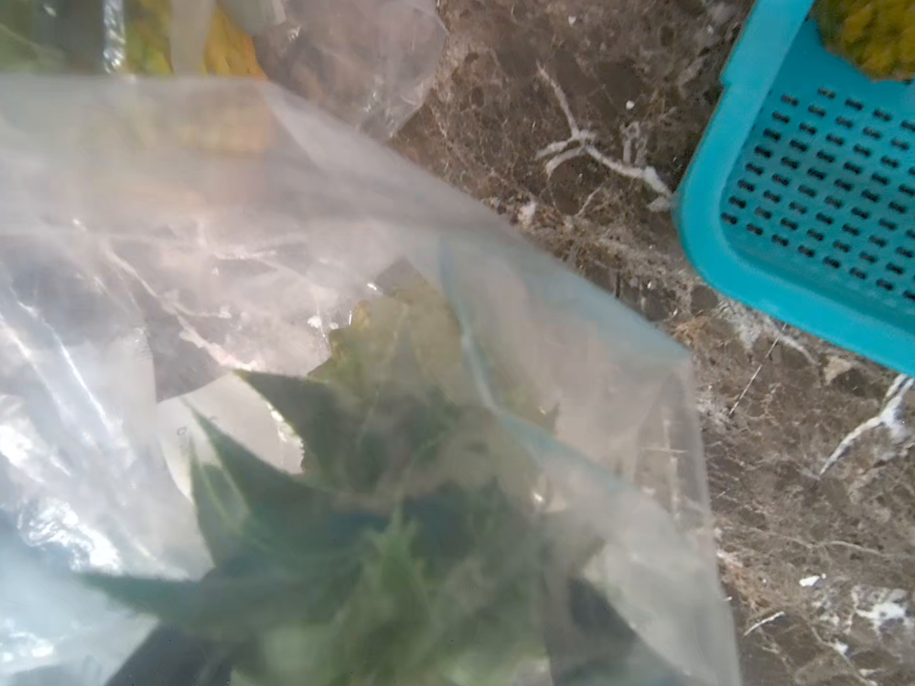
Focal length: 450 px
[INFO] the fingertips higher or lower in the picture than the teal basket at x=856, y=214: lower
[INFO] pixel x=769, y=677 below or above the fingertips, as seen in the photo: below
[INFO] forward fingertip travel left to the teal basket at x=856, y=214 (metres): 0.192
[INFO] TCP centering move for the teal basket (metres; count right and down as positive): (0.258, -0.031)
